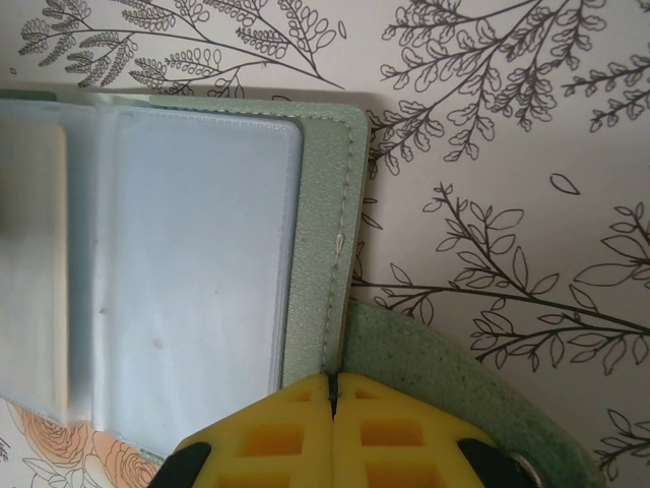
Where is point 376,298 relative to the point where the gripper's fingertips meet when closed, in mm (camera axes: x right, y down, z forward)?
(10, -23, -4)

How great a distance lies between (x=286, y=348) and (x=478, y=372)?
0.043 meters

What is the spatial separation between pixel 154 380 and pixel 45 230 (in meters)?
0.057

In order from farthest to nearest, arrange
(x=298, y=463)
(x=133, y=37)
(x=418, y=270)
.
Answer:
(x=133, y=37), (x=418, y=270), (x=298, y=463)

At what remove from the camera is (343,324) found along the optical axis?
9.0 cm

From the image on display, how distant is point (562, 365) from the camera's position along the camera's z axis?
76 mm

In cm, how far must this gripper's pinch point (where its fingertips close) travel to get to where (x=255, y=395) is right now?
2.1

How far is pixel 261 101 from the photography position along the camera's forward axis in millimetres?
93

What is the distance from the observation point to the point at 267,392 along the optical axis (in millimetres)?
99

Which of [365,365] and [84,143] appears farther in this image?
[84,143]

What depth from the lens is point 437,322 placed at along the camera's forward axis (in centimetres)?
8.4

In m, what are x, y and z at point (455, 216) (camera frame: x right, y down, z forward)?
(0.026, -0.006, 0.080)

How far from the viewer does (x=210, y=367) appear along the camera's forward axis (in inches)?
4.12

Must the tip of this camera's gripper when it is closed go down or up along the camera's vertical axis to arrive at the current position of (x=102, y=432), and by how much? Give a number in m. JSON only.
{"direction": "down", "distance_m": 0.028}

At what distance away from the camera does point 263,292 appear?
3.75 inches

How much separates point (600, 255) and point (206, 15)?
102 mm

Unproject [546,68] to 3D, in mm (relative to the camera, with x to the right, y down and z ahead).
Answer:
(40, -32, 71)

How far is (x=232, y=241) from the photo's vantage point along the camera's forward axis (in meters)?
0.097

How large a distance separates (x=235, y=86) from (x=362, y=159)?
38 mm

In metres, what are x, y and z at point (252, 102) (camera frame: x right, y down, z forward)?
(-0.018, -0.033, 0.094)

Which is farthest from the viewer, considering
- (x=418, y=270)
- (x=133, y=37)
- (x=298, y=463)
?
(x=133, y=37)

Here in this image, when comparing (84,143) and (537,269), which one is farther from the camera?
(84,143)

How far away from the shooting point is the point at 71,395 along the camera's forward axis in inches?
4.98

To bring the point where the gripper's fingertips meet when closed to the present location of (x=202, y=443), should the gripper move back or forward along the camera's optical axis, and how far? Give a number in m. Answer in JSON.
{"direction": "back", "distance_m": 0.031}

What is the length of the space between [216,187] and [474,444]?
0.249ft

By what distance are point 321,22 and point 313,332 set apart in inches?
2.72
